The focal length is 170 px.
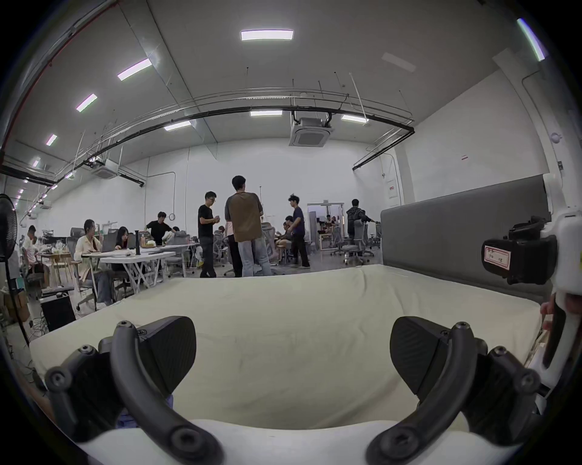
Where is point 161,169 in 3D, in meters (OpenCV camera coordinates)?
(-6.384, -3.142, 6.578)

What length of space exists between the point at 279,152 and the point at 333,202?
3330 millimetres

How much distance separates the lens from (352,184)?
25.096 ft

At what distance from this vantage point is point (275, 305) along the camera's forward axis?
78.5 cm

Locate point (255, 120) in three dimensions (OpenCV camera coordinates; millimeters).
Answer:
(-1396, -4460, 5803)

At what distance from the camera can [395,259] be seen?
4.240 ft

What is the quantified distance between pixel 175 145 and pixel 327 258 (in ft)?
27.217

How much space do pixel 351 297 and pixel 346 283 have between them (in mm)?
247

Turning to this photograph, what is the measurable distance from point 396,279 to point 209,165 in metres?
8.166

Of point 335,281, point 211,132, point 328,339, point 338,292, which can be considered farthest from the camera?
point 211,132

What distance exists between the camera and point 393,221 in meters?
1.297

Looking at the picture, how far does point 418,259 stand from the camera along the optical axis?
3.298 ft

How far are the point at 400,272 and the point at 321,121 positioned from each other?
4.013m

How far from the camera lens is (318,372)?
13.01 inches

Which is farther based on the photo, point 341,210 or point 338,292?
point 341,210

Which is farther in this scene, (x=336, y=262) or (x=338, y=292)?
(x=336, y=262)

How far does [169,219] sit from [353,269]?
8049 millimetres

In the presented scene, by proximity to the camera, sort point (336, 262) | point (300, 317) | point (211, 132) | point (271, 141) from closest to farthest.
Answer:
1. point (300, 317)
2. point (336, 262)
3. point (211, 132)
4. point (271, 141)

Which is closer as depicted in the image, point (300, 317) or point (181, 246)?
point (300, 317)

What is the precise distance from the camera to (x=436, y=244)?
0.840 metres

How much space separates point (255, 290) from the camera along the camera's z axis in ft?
3.400

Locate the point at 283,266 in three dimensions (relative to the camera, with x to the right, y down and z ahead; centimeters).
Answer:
(-21.4, 88.7, 449.9)

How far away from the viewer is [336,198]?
7.564 meters
